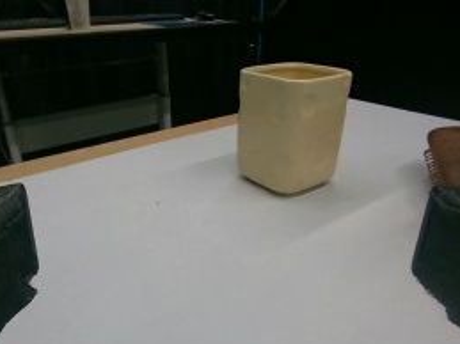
[request] Do you know how wide the cup at [292, 93] is? In inches, please. Leave out the unit.
[reply] 3.8
